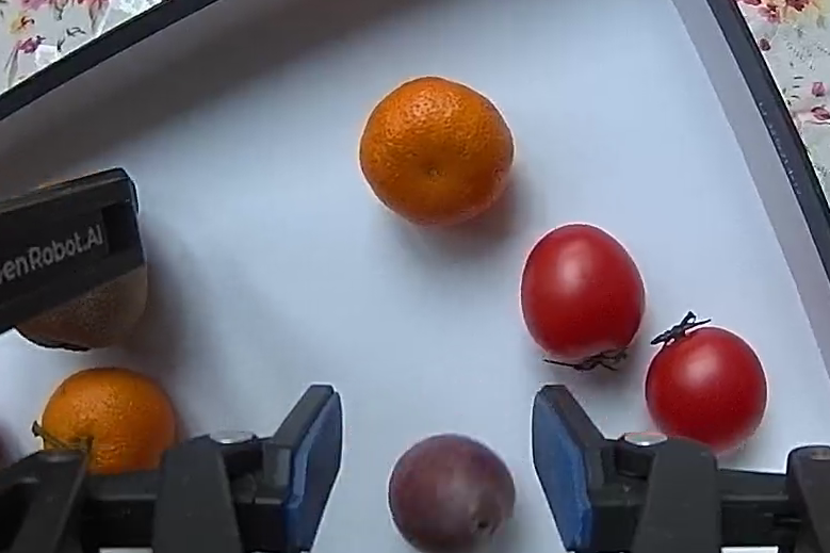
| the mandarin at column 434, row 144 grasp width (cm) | 4.1 |
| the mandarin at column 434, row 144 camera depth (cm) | 20.7 |
